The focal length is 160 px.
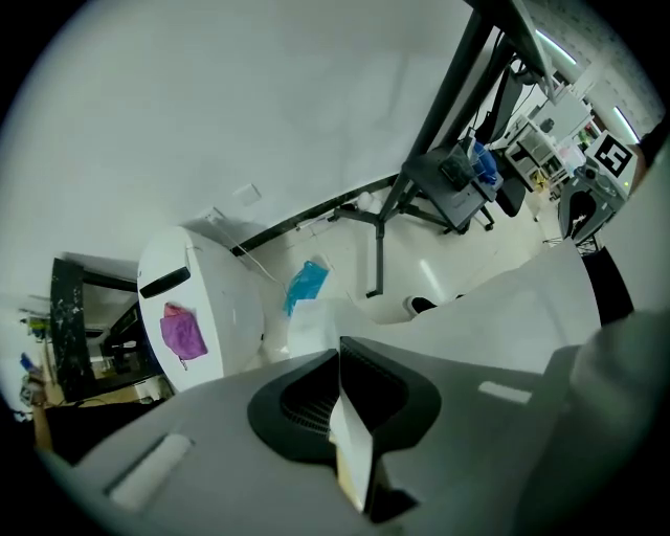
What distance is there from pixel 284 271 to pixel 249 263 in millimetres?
237

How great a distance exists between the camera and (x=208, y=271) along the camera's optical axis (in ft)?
1.454

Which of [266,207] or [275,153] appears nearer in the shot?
[275,153]

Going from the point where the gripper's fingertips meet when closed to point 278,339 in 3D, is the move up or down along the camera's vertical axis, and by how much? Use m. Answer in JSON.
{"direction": "down", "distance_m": 0.380}

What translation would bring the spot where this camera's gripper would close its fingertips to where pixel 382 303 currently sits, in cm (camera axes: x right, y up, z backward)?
(25.4, -17.7, -77.8)

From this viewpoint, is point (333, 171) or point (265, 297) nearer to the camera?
point (333, 171)

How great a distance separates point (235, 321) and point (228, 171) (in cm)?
53.6

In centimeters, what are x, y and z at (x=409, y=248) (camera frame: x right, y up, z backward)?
(46.8, 9.8, -97.1)

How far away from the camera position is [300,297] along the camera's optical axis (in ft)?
2.677

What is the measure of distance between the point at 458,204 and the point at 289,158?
601 mm

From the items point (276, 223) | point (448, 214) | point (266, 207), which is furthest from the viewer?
point (276, 223)

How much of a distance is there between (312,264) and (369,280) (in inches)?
13.43

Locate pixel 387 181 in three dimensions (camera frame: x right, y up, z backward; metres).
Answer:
(0.355, 0.582, -1.019)

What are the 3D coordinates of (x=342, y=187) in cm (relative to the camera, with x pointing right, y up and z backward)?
(3.0, 44.1, -86.6)

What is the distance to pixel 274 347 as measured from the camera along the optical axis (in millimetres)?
806

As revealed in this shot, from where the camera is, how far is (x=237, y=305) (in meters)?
0.545

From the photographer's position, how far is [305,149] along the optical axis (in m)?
0.529

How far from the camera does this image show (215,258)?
509 mm

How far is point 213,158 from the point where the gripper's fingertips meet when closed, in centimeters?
60.4

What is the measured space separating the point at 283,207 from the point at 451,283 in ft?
3.744

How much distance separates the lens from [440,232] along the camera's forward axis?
1010 millimetres

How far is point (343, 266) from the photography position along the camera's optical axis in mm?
929

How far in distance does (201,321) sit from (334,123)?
2.696ft

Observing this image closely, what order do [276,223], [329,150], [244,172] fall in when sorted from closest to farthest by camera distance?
1. [244,172]
2. [329,150]
3. [276,223]

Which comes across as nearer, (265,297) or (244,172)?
(244,172)

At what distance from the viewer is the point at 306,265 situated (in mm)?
828

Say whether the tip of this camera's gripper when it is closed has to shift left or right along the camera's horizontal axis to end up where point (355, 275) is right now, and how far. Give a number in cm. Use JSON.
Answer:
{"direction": "right", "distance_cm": 9.6}
